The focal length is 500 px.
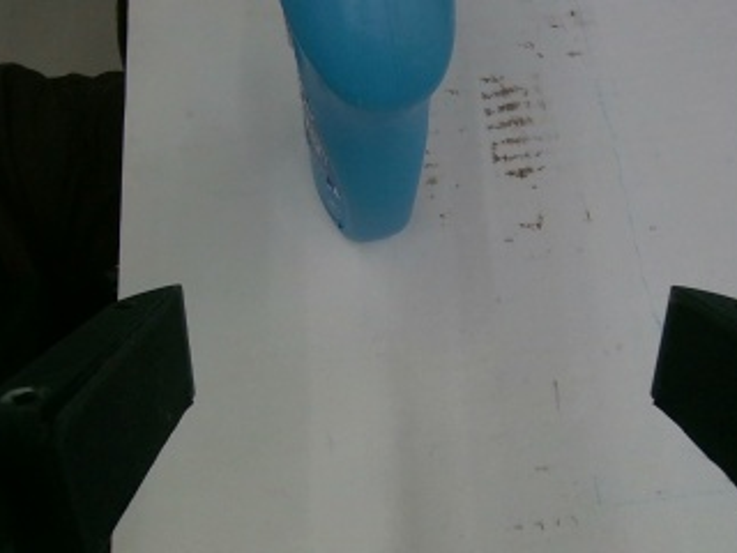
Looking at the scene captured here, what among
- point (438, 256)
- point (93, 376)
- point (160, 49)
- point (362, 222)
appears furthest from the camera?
point (160, 49)

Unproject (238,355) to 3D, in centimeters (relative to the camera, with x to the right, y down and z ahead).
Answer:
(-7.1, 4.3, 27.4)

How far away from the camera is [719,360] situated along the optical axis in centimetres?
7.8

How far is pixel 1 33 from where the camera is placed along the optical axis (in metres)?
1.073

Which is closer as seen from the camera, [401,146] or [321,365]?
[401,146]

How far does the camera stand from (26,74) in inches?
17.65

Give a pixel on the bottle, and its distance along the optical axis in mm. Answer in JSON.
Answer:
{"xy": [371, 127], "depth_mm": 171}

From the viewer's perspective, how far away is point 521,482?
260 mm

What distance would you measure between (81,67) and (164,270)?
3.321ft

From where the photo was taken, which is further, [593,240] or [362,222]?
[593,240]

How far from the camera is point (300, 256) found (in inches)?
11.32

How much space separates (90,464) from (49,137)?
0.458m

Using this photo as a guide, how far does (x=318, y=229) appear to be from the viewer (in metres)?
0.292

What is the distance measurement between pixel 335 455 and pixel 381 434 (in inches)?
1.03

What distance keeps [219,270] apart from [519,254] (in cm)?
17.2

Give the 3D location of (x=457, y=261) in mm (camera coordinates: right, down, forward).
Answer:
(51, -9, 288)

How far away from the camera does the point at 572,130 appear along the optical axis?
1.016ft

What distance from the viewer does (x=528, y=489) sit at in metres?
0.259
